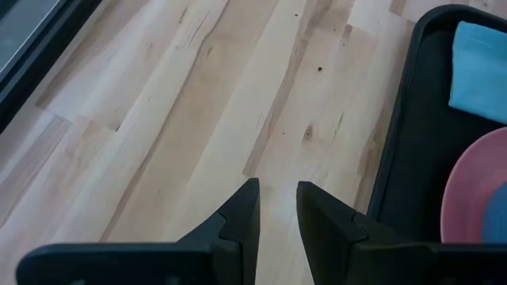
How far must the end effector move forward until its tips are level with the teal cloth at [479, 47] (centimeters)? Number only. 23.3
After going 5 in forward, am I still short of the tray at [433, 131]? Yep.
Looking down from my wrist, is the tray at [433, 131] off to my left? Nope.
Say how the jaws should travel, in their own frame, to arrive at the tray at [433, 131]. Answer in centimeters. right: 19.0 / down: 2.7 / forward: 18.1
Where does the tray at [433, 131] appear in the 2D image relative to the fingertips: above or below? Above.
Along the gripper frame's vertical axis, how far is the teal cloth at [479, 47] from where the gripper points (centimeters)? up: 6.3
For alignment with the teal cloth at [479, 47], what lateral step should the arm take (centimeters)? right: 25.9
